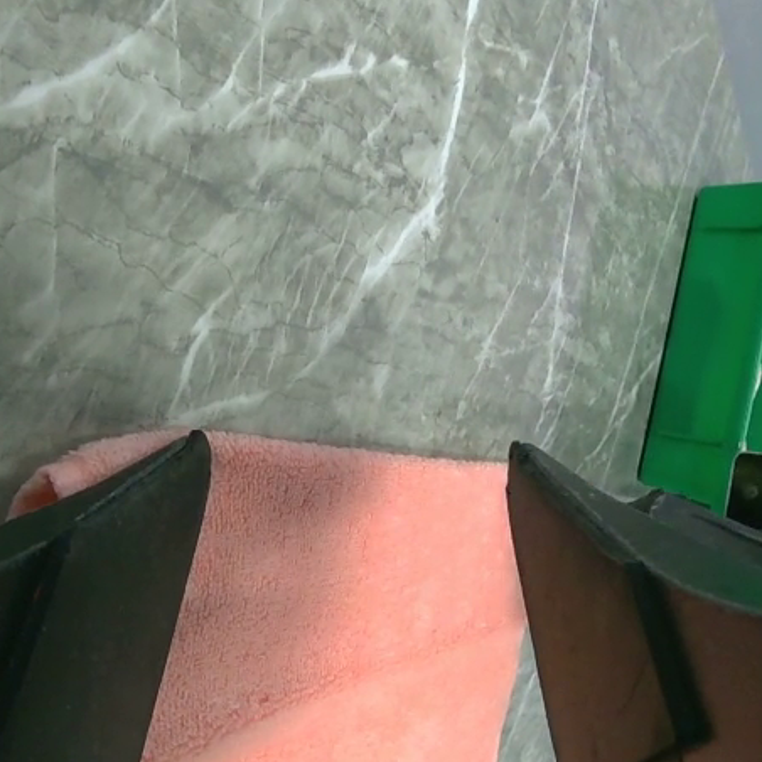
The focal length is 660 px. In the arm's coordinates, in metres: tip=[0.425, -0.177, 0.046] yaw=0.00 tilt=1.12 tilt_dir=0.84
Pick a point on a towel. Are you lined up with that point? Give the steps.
Towel: pixel (349, 633)
Spot straight below the gripper: (257, 432)
Offset right in the image ≈ 0.036 m
Offset up in the image ≈ -0.070 m
Image right, in the arm's axes = (cos(yaw), sin(yaw)) = (cos(0.00), sin(0.00)) = (1.000, 0.000)
Image up, in the arm's axes = (-sin(yaw), cos(yaw)) = (0.000, 1.000)
Move = offset right * image right + offset up * image up = 0.036 * (1.000, 0.000) + (-0.070) * (0.000, 1.000) = (0.036, -0.070) m
Goal = tip + move = (0.425, -0.177) + (0.036, -0.070) = (0.461, -0.247) m
Distance to move = sqrt(0.036^2 + (-0.070)^2) = 0.079 m
Lined up (within 0.02 m)? 0.079 >= 0.02, so no
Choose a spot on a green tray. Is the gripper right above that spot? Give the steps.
Green tray: pixel (739, 338)
Spot straight below the gripper: (257, 432)
Offset right in the image ≈ 0.372 m
Offset up in the image ≈ 0.002 m
Image right, in the arm's axes = (cos(yaw), sin(yaw)) = (cos(0.00), sin(0.00)) = (1.000, 0.000)
Image up, in the arm's axes = (-sin(yaw), cos(yaw)) = (0.000, 1.000)
Move = offset right * image right + offset up * image up = 0.372 * (1.000, 0.000) + 0.002 * (0.000, 1.000) = (0.372, 0.002) m
Goal = tip + move = (0.425, -0.177) + (0.372, 0.002) = (0.797, -0.175) m
Distance to move = sqrt(0.372^2 + 0.002^2) = 0.372 m
Lined up (within 0.02 m)? 0.372 >= 0.02, so no
